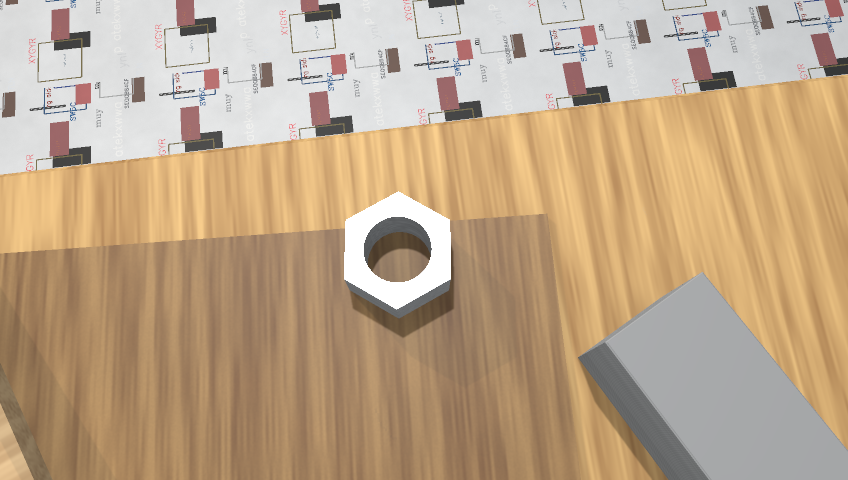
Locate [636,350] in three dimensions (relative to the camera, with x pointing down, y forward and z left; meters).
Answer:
(0.030, 0.194, -0.057)

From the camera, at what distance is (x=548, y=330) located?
9.09 inches

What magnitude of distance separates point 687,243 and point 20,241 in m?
0.222

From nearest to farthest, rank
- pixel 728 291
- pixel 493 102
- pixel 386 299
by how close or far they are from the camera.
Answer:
pixel 386 299 → pixel 728 291 → pixel 493 102

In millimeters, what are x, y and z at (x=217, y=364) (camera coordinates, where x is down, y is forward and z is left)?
(39, 229, 65)

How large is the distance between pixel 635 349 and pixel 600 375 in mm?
28

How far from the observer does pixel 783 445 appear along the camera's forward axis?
0.616 ft

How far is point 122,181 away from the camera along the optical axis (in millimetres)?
248

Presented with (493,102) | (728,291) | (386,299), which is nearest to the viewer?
(386,299)

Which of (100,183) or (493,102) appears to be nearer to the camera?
(100,183)

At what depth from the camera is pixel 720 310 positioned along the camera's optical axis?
19.7 cm

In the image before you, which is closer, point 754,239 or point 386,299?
point 386,299

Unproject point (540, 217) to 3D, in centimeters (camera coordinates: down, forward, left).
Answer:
(-0.7, 24.1, -3.9)

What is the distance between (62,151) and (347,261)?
2.780ft

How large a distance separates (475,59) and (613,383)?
80.5 cm

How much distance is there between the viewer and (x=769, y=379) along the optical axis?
19.2 centimetres

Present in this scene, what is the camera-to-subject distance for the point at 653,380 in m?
0.192

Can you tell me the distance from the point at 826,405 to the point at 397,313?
0.137 m

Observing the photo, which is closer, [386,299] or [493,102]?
[386,299]

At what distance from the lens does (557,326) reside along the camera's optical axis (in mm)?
231

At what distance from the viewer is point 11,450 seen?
21.2cm

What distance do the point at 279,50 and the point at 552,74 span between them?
0.364m

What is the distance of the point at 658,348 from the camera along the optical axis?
0.638 ft
